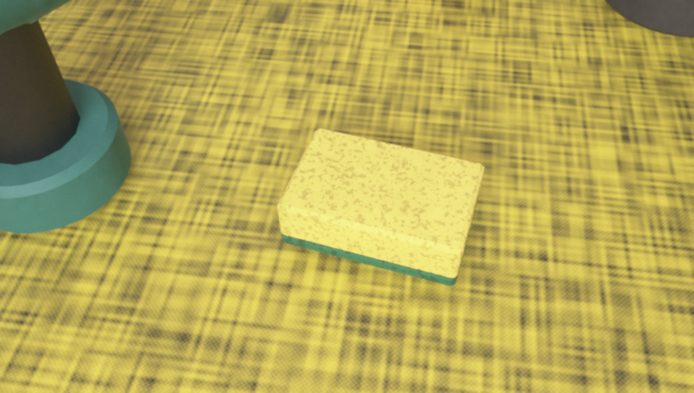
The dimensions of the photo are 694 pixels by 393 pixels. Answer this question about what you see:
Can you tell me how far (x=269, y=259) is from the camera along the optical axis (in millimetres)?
331

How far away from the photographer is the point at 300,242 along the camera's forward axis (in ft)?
1.086

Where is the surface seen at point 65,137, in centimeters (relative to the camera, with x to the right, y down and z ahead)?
(-13.9, -2.9, 33.3)

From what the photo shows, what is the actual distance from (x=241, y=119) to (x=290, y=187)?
0.091 m

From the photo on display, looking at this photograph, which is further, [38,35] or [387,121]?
[387,121]

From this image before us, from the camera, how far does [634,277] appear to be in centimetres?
32.1

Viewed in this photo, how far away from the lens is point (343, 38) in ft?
1.461

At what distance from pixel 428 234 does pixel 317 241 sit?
0.055m

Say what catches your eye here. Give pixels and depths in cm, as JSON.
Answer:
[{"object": "sponge", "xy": [381, 205], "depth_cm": 31.4}]

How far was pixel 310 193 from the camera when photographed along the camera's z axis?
32.0 cm

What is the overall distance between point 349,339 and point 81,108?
0.185 meters

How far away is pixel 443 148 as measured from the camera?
378 millimetres

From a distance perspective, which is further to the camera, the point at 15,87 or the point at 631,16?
the point at 631,16

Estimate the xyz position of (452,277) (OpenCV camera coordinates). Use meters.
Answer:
(0.049, 0.038, 0.315)

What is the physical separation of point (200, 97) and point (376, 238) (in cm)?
16.4

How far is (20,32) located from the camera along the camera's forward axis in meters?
0.288

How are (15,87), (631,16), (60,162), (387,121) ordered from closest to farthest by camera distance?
(15,87)
(60,162)
(387,121)
(631,16)

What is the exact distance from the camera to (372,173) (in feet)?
1.075
